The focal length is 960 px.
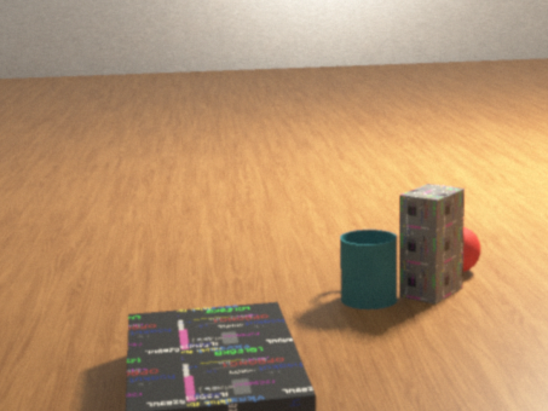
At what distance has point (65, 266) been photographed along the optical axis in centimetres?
169.3

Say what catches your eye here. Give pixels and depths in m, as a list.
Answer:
- mug [369, 268]: 1.410 m
- box [214, 382]: 1.062 m

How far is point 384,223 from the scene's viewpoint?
189.3 cm

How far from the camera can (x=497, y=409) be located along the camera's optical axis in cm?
109.3

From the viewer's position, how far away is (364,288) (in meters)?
1.418

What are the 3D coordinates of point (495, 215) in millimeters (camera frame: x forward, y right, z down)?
(1916, 444, 20)

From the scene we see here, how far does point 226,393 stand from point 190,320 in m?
0.231

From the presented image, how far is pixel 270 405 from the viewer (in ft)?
3.333

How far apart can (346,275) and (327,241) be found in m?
0.356

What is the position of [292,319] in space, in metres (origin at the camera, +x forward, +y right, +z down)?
(1.398, 0.026, 0.167)

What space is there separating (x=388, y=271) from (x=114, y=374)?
1.425 feet

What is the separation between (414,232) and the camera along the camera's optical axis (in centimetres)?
143.2

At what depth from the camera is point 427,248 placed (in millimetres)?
1423

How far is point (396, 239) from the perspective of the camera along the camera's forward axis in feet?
4.676

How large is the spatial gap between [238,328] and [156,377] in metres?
0.167
